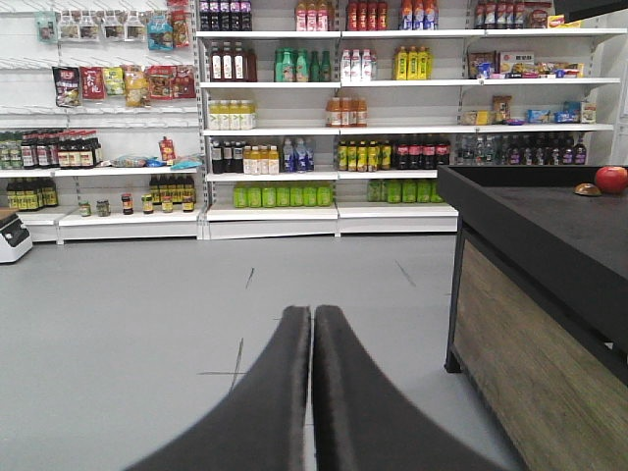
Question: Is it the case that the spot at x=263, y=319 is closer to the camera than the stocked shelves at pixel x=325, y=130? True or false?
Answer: true

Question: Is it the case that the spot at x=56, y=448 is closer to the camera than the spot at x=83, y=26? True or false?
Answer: true

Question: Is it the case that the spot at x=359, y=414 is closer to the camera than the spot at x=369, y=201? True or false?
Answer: true

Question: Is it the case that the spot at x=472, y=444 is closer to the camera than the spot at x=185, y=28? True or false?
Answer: true

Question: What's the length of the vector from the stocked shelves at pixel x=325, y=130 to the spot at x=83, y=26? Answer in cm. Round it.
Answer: 167 centimetres

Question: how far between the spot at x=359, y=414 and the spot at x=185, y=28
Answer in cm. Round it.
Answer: 344 centimetres

